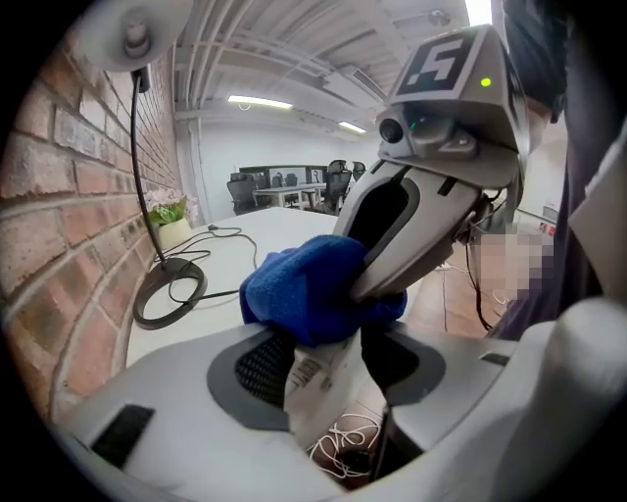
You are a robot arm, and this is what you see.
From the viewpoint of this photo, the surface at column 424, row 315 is 96.0 centimetres away.
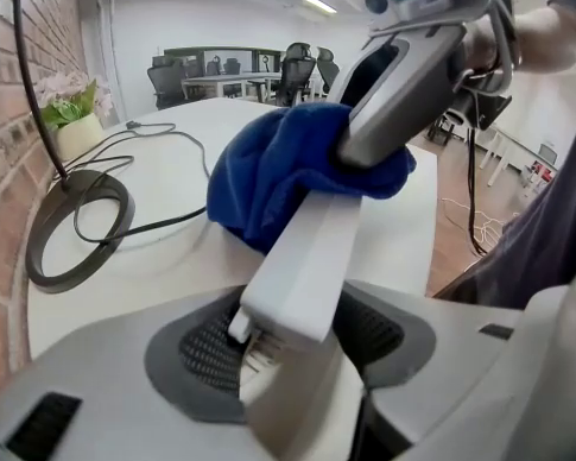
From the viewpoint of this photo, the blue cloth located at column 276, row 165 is 8.9 centimetres away.
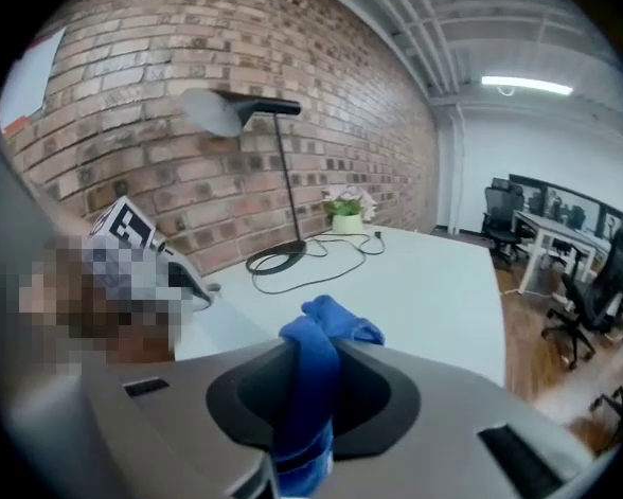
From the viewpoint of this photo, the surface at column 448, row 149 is 222.3 centimetres away.
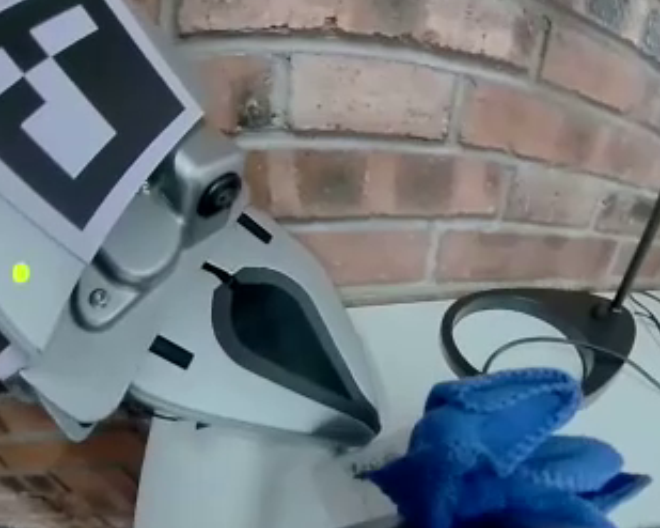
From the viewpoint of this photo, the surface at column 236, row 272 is 12.1 centimetres away.
